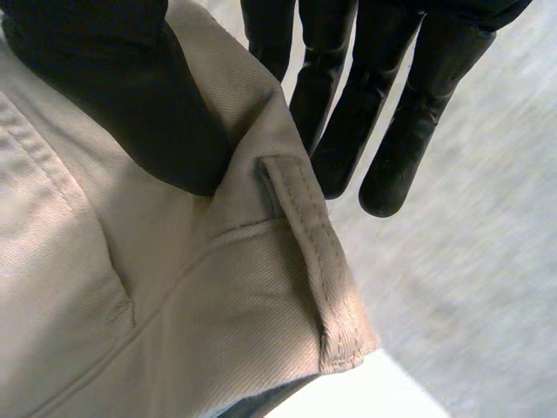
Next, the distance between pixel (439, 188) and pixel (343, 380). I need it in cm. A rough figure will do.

Best guess: 39cm.

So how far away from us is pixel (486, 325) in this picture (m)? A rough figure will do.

Looks like 0.64m.

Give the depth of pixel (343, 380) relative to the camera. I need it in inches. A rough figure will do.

Approximately 22in.

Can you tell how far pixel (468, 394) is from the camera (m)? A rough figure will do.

It's about 0.66m away.

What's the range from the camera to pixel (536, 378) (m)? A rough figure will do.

It's about 0.61m away.

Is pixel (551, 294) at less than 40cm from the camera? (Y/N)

N

